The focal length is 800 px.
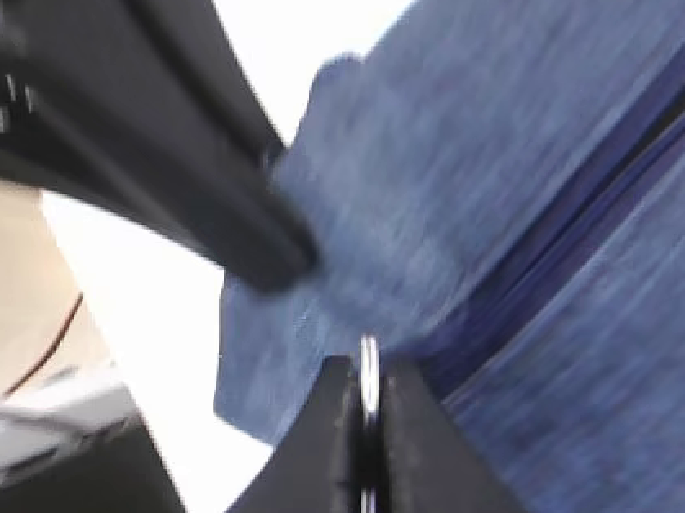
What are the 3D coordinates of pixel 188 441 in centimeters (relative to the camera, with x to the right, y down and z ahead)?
(-7.4, 8.9, 39.3)

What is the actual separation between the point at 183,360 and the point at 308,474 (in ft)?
1.070

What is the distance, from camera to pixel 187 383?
39.9 centimetres

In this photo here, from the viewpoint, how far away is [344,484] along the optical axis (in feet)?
0.280

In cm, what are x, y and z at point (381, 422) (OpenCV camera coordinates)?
(0.5, 2.1, 10.0)

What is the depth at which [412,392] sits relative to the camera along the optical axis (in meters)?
0.104

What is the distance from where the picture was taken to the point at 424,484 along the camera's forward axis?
83 mm

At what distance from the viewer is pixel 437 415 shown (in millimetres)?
98

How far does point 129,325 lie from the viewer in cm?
41.3

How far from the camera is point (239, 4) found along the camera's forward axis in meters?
0.429

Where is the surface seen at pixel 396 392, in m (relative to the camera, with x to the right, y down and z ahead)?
(0.007, 0.018, 0.103)

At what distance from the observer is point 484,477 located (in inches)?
3.34

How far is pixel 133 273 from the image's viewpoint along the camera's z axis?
41.8 cm

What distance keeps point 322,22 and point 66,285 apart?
1.051 m
